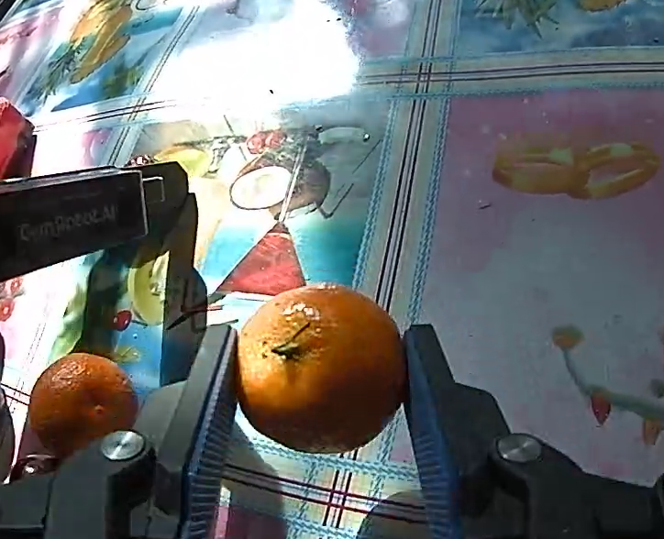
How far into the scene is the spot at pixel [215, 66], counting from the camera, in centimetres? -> 25.4 centimetres
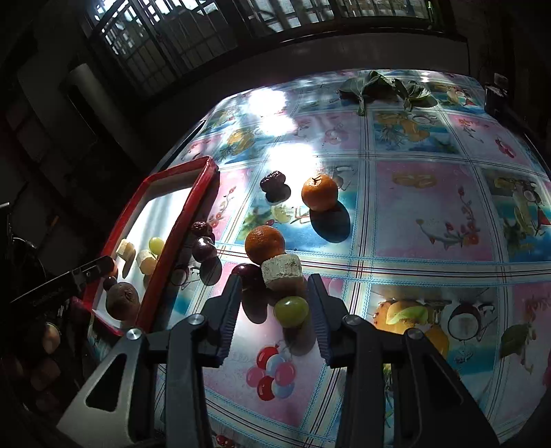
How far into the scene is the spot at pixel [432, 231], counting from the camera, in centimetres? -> 15.0 centimetres
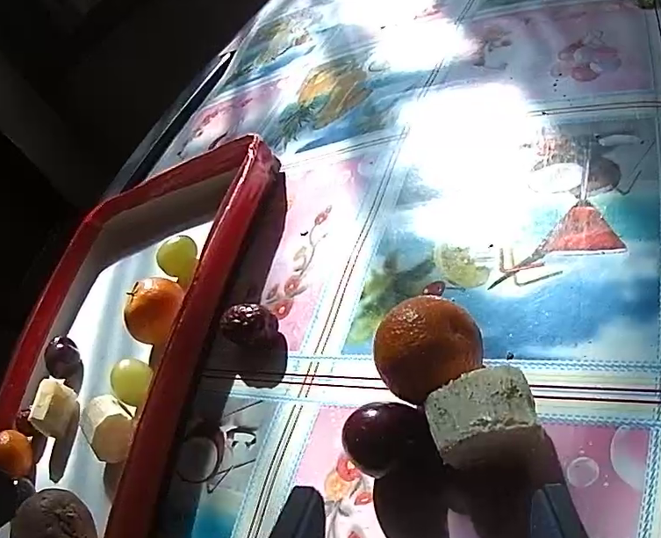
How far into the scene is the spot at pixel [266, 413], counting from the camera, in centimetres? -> 21.9 centimetres
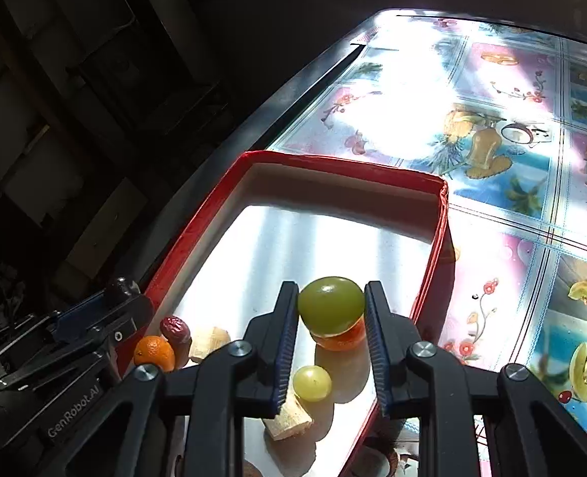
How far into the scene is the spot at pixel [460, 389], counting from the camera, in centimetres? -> 6.0 centimetres
